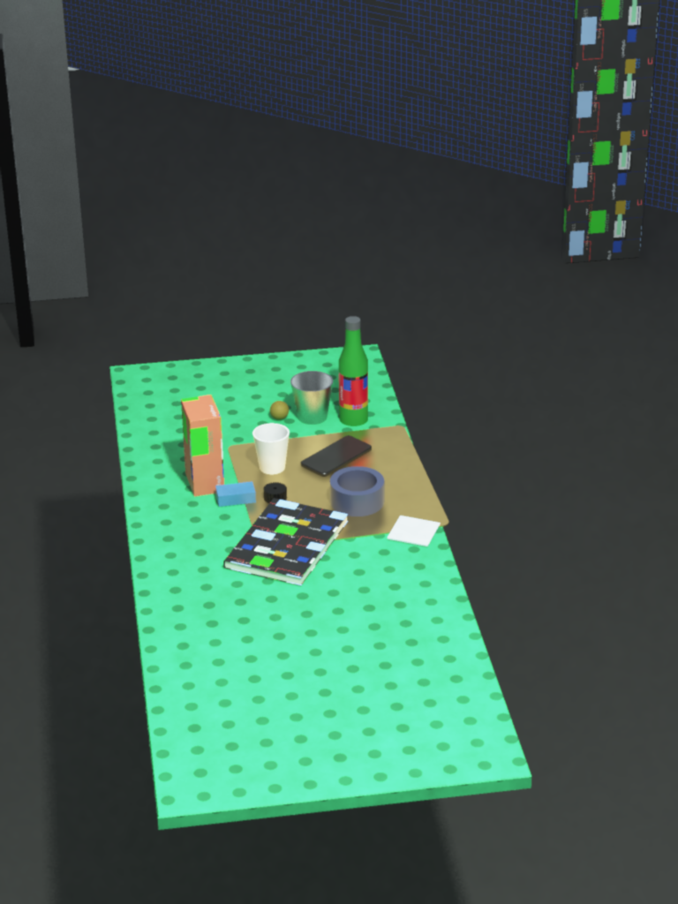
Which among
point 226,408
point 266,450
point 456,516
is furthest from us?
point 456,516

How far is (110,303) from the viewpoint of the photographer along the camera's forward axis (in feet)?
20.324

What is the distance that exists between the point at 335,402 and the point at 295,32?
3.535m

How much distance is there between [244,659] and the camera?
3334mm

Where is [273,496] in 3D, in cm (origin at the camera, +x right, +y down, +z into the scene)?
(-12.6, 8.6, 373.7)

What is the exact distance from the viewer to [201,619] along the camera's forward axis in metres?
3.436

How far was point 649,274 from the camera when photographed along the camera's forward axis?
6.327 meters

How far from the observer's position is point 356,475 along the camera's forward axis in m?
3.763

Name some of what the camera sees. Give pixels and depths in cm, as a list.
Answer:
- bottle (353, 377): 393.7 cm
- cup (312, 395): 395.6 cm

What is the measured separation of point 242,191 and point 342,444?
10.396 ft

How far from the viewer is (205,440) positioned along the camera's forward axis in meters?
3.718

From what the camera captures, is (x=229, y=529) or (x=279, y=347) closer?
(x=229, y=529)

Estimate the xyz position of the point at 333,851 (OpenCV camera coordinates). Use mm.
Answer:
(-12, 832, 4049)

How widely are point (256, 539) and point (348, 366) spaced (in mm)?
491

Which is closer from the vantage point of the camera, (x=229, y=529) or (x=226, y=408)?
(x=229, y=529)

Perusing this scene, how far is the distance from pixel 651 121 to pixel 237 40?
68.51 inches

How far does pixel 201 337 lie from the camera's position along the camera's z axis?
5.989 meters

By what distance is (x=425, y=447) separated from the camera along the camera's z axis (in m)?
5.422
